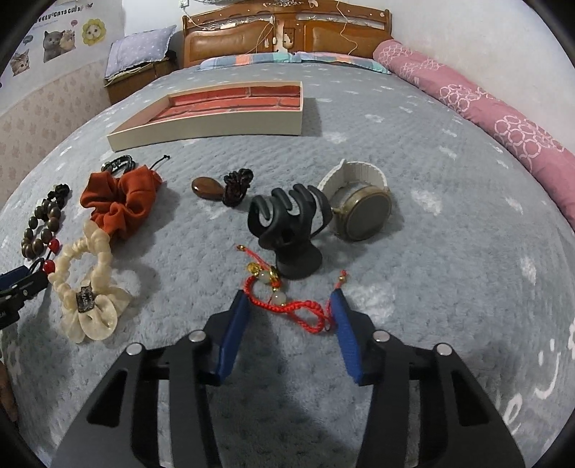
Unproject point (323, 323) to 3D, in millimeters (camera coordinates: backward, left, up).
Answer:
(-107, -18, -45)

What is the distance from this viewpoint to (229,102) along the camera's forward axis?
15.31 inches

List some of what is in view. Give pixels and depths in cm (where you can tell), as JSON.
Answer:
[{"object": "red cord bracelet", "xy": [296, 306]}, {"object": "watch", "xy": [362, 212], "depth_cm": 14.4}, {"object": "carved wooden headboard", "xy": [288, 32]}, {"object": "pink bolster", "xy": [478, 108]}]

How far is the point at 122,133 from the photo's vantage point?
25.9cm

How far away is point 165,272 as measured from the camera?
0.136m

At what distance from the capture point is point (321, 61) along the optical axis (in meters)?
1.104

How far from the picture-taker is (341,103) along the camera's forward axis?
15.62 inches

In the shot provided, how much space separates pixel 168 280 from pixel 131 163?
20.2cm

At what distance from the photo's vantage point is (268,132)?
0.269 metres

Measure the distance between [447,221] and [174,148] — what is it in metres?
0.335

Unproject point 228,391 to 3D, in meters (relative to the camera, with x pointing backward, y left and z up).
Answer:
(-0.087, 0.029, -0.076)

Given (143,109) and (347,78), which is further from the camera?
(347,78)

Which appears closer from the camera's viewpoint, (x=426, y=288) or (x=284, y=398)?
(x=284, y=398)

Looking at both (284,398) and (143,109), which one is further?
(143,109)

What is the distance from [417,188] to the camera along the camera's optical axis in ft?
0.652

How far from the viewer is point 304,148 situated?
0.806ft

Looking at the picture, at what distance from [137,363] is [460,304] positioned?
177 mm

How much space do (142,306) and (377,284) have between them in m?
0.153
